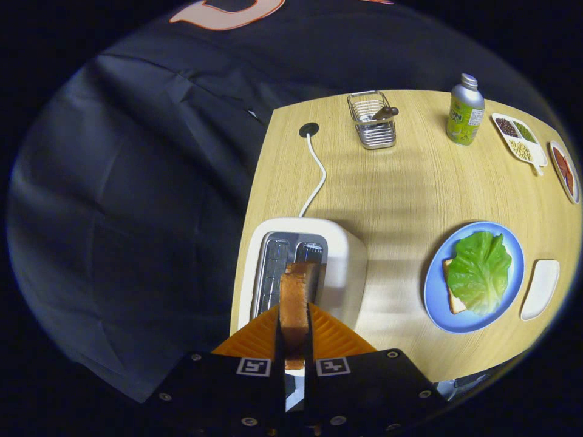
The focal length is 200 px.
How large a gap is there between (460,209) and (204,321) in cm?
83.7

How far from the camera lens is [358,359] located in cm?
6.1

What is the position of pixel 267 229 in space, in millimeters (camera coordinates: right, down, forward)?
(-29, 16, 242)

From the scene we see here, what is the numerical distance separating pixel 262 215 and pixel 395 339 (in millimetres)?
415

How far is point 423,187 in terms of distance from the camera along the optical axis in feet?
0.987

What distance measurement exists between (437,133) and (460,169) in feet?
0.354

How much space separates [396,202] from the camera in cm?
32.3

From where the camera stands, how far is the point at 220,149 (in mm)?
758

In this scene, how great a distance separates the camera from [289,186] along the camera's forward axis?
45.3 centimetres

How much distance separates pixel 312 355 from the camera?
0.073 m

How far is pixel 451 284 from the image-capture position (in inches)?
8.50

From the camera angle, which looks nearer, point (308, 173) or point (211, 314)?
point (308, 173)

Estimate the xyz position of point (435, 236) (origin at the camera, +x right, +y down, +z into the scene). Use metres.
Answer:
(0.241, 0.032, 0.271)

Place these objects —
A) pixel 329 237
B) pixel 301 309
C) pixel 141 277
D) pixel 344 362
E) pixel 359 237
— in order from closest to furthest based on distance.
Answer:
pixel 344 362 < pixel 301 309 < pixel 329 237 < pixel 359 237 < pixel 141 277

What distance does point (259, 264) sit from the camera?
0.775 ft

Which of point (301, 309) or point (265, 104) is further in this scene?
point (265, 104)

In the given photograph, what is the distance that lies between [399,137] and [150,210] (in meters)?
0.735

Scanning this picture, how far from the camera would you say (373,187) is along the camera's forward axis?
353mm

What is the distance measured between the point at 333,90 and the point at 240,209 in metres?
0.703

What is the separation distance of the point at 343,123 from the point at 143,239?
0.687 metres

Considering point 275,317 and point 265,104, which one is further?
point 265,104

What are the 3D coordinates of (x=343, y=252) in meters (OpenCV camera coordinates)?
(0.051, 0.037, 0.187)

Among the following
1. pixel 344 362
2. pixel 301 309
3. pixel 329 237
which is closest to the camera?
pixel 344 362
